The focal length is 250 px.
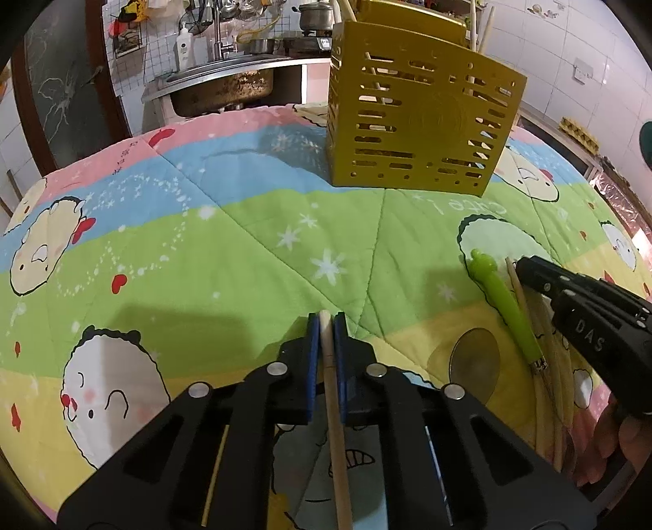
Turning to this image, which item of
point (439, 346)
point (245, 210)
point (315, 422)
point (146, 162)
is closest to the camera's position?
point (315, 422)

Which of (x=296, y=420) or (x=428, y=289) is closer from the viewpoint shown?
(x=296, y=420)

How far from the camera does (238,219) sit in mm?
163

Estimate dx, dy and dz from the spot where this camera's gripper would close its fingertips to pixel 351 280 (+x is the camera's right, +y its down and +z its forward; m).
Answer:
(0.015, -0.023, 0.008)

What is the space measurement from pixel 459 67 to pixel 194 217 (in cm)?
21.8

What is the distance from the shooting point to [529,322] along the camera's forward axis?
0.12m

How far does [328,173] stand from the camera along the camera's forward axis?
0.20 meters

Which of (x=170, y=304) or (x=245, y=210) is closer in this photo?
(x=170, y=304)

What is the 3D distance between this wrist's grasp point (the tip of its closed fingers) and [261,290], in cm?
3.9

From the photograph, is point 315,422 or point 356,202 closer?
point 315,422

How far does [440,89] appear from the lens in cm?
13.2

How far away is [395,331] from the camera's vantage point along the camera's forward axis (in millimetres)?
121

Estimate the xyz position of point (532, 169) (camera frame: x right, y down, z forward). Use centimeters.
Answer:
(29.7, -12.9, 25.2)

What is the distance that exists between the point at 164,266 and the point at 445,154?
0.731 ft

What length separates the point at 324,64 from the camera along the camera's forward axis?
0.82 m

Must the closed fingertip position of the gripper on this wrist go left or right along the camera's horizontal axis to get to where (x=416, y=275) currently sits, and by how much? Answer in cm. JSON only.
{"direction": "right", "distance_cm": 5.3}

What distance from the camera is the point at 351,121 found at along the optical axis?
155 millimetres

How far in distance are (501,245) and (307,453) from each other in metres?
0.19

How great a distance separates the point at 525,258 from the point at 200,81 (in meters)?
0.95

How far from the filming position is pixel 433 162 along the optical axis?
18.2 centimetres

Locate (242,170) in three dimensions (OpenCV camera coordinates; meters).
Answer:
(-0.071, -0.076, 0.197)

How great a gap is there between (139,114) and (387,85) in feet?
4.82

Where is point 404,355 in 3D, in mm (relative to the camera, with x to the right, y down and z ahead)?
(39, 47, 114)

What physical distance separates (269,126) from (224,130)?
0.176ft

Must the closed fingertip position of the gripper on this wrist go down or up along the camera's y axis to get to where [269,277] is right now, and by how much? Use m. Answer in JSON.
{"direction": "up", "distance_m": 0.025}

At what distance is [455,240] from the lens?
0.528ft

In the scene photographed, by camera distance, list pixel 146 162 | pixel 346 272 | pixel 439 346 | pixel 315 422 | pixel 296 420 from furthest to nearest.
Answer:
pixel 146 162 > pixel 346 272 > pixel 439 346 > pixel 315 422 > pixel 296 420
